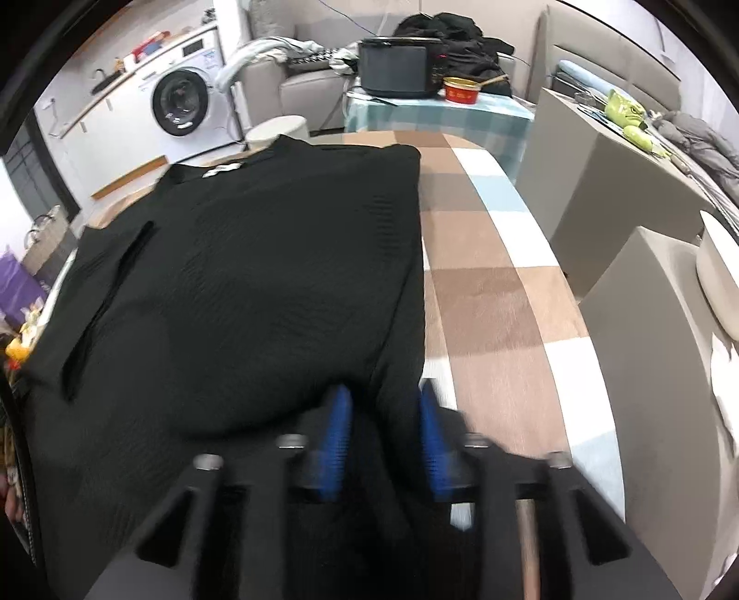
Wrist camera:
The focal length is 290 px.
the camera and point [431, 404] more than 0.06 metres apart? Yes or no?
yes

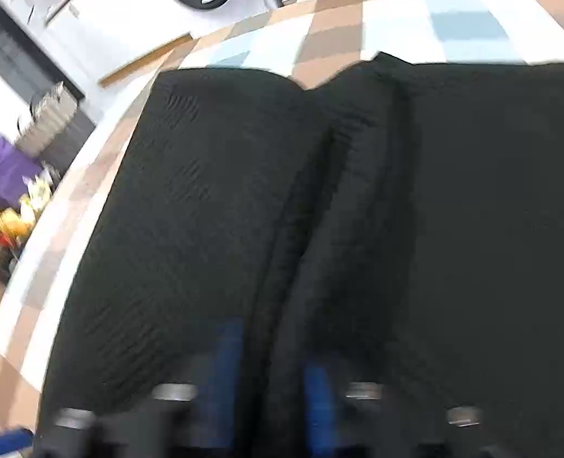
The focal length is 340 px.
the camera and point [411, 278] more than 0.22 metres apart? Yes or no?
no

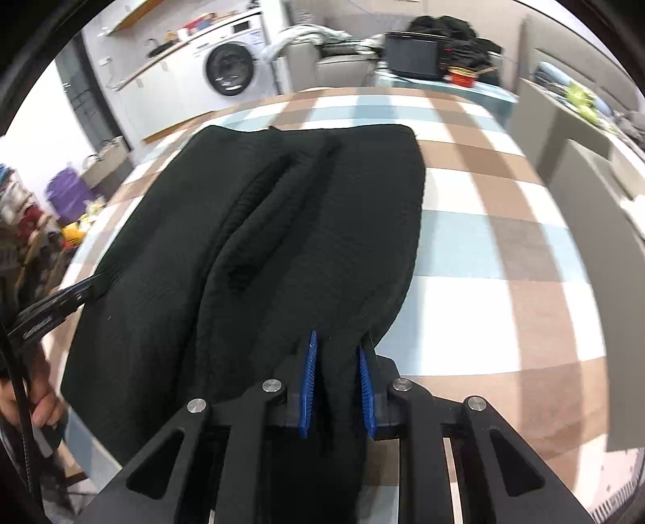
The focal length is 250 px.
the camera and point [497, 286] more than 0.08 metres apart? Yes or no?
yes

